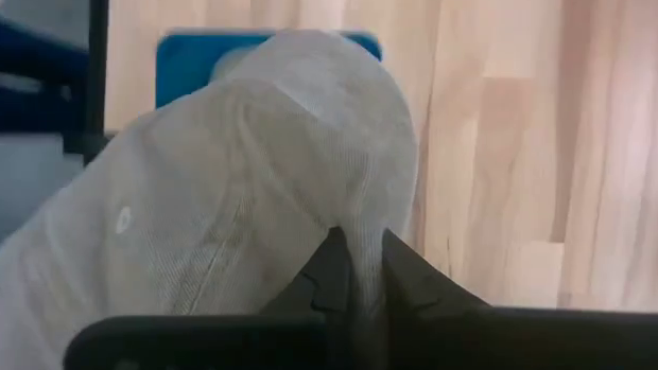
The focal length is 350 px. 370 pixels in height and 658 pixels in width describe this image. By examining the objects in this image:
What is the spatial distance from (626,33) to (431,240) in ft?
0.860

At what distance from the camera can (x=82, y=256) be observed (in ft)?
0.573

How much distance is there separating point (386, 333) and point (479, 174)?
294 millimetres

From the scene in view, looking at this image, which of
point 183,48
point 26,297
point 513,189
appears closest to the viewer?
point 26,297

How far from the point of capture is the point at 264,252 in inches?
5.71

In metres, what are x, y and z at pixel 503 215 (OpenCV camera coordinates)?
(0.170, 0.030, 0.338)

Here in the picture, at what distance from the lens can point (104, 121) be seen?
0.360 metres

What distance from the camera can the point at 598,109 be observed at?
0.326 meters

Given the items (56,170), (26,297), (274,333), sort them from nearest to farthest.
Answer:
(274,333) < (26,297) < (56,170)

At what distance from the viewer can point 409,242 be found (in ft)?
1.137

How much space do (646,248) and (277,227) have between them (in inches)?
14.85

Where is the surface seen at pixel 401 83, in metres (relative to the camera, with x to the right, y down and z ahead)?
(0.071, -0.099, 0.337)

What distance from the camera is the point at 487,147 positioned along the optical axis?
0.335 metres

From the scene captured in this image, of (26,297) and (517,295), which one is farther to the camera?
(517,295)

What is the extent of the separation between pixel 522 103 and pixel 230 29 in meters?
0.294

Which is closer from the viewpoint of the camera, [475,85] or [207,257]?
[207,257]

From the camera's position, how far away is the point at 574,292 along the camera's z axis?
0.337 m

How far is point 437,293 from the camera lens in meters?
0.066

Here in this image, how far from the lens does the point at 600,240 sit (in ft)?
1.091

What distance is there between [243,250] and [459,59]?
28.6cm

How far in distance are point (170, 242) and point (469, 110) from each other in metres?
0.290

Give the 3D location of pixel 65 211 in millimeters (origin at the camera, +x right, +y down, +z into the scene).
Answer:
(-144, 14, 184)
